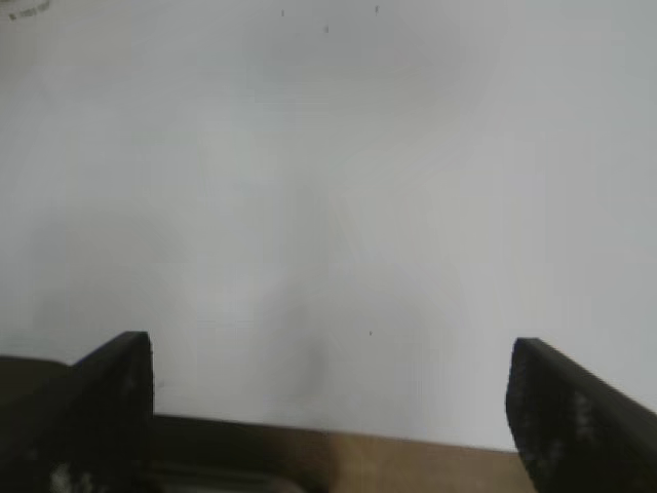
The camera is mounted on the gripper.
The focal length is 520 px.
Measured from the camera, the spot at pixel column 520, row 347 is 5 inches away.
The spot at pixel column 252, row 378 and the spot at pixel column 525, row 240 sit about 7 inches from each other.
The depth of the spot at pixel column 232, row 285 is 13 inches.
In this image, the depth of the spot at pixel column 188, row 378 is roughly 12 inches.
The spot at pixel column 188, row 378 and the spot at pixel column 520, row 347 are 10 inches apart.
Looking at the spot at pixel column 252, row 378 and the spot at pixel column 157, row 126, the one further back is the spot at pixel column 157, row 126.
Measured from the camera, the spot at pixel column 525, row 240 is 13 inches away.
